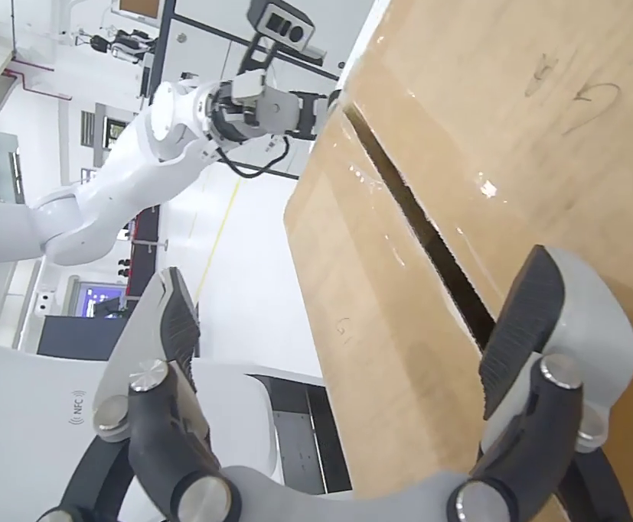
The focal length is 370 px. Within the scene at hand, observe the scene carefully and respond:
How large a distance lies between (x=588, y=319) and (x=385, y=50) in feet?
0.734

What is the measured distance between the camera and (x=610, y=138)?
10.7cm

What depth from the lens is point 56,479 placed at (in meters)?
0.353

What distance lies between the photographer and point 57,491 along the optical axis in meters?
0.351

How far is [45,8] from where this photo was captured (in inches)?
179.73

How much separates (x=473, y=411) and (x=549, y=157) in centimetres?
10.5

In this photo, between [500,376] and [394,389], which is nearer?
[500,376]

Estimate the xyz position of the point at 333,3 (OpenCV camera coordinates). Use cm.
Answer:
(3.5, -57.7, 79.4)

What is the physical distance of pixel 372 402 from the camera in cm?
20.6

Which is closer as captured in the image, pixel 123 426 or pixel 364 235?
pixel 123 426

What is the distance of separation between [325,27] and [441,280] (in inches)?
33.88

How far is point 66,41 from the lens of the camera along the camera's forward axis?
16.093ft

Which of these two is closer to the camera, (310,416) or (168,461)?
(168,461)

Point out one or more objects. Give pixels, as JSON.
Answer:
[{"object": "slit", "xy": [415, 211]}]

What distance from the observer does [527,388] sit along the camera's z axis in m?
0.069

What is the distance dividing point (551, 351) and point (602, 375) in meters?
0.010

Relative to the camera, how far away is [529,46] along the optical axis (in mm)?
135

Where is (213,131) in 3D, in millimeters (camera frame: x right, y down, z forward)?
(-124, -150, 449)
